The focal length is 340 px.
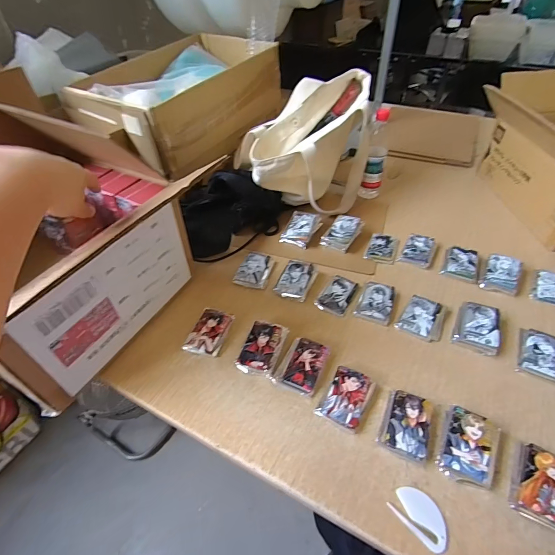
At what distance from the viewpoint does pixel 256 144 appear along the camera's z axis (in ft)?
2.438

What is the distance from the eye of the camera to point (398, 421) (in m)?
0.478

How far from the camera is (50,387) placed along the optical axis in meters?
0.481

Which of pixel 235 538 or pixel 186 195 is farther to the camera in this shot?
pixel 235 538

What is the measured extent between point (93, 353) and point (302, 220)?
1.602ft

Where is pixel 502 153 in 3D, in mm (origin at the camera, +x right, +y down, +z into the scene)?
(577, -318, 862)

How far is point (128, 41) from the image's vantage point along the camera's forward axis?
128.9 centimetres

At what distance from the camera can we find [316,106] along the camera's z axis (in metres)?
0.787

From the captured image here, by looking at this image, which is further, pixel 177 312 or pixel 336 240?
pixel 336 240

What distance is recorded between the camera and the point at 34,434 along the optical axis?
3.465 ft

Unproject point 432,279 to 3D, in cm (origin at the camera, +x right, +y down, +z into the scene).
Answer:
(31.4, 0.5, 67.8)

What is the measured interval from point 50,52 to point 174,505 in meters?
1.206

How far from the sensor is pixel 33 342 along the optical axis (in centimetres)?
42.5

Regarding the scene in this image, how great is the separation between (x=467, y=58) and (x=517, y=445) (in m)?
2.211

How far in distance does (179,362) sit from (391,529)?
380mm

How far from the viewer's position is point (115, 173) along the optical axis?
1.980ft

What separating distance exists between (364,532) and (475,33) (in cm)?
240.9

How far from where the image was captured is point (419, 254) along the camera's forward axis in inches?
27.91

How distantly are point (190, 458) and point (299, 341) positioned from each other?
2.346 feet

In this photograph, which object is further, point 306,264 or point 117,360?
point 306,264

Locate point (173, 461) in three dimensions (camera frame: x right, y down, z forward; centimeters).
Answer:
(-31.9, 56.4, 102.9)

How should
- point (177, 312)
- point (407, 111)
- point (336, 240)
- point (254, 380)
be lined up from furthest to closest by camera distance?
point (407, 111) > point (336, 240) > point (177, 312) > point (254, 380)

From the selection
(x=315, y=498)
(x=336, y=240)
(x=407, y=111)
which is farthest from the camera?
(x=407, y=111)
